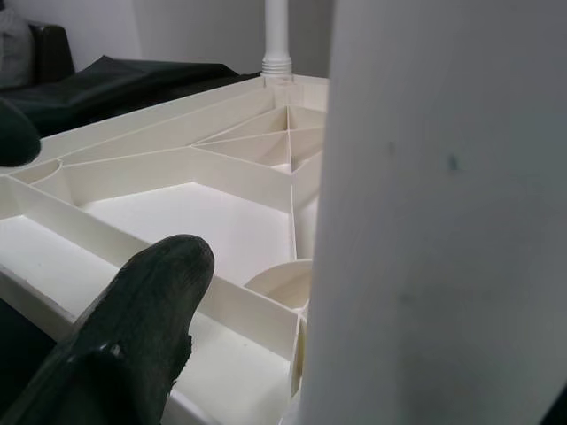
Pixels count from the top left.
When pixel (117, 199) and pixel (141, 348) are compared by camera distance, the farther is pixel (117, 199).
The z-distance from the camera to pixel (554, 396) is 62 mm.
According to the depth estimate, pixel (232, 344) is 148 mm from the camera.
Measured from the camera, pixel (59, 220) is 211 mm away.
